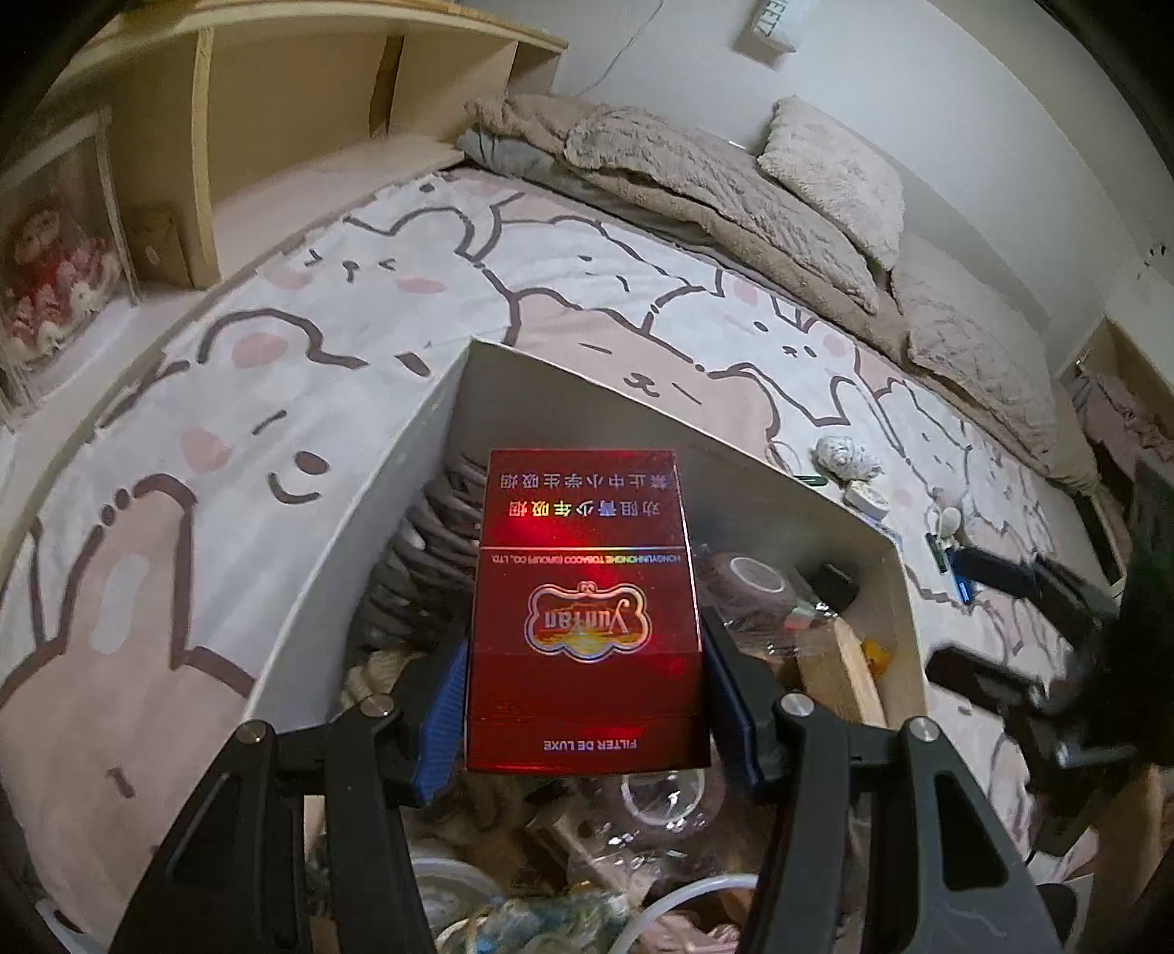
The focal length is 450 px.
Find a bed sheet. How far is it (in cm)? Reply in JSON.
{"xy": [332, 385], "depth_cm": 27.2}
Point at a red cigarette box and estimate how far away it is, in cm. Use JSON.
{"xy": [585, 671], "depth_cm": 9.7}
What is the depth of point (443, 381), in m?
0.166
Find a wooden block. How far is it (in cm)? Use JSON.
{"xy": [837, 677], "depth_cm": 17.5}
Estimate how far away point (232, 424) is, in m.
0.224
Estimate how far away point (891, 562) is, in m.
0.218
